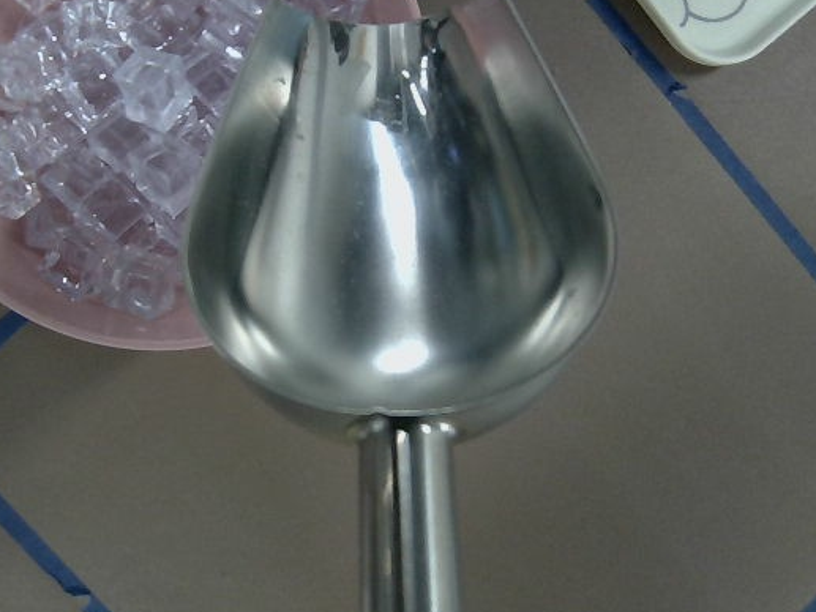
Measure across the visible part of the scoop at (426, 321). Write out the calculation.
Actual size ~ 7.2 cm
Edge pixels: (189, 230), (556, 372)
Apparent size = sqrt((556 - 189)**2 + (372 - 230)**2) = 394 px
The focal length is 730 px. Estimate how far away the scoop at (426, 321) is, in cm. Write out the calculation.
Depth = focal length * actual size / apparent size = 730 * 7.2 / 394 = 13.3 cm
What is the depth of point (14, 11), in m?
0.307
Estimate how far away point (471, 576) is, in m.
0.381
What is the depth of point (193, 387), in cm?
36.7
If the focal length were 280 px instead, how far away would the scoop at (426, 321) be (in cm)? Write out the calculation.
Depth = focal length * actual size / apparent size = 280 * 7.2 / 394 = 5.1 cm
